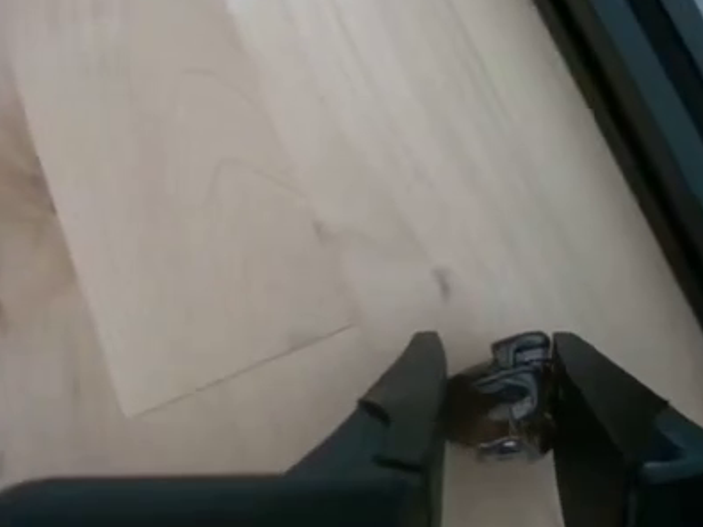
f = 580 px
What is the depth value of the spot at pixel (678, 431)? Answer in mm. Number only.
64

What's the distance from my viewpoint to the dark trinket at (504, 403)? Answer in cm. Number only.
9

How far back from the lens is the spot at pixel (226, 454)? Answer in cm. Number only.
11

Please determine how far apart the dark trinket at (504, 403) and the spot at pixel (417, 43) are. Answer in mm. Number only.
72

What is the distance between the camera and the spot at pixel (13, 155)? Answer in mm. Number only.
118

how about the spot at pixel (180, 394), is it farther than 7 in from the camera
No

